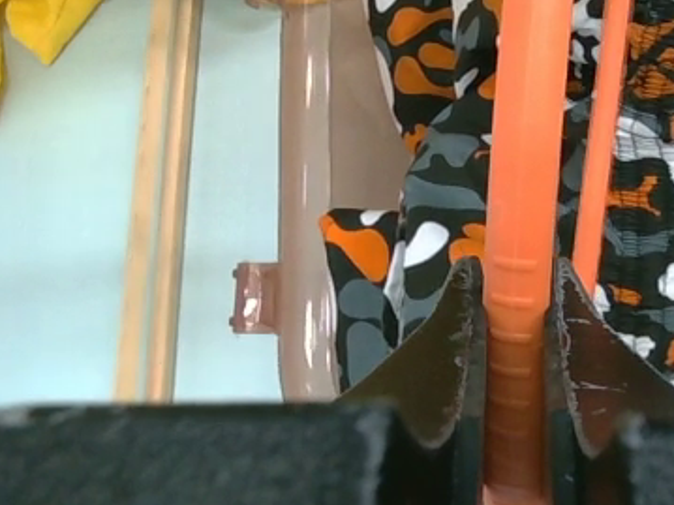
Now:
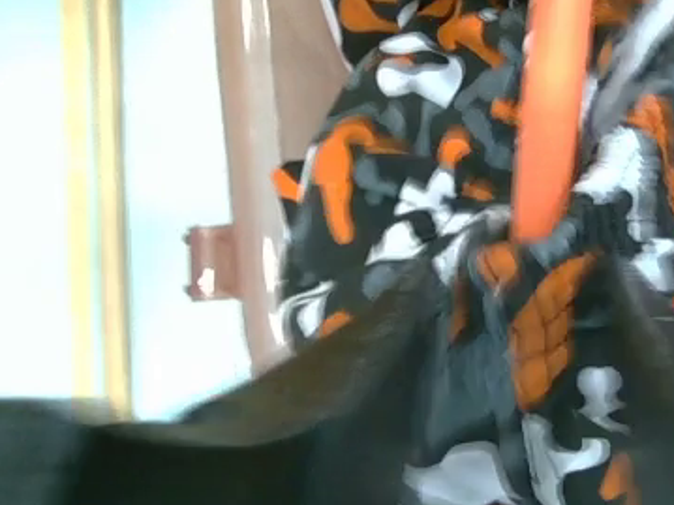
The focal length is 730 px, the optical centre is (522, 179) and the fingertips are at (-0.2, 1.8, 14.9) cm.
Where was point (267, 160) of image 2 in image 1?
[316, 207]
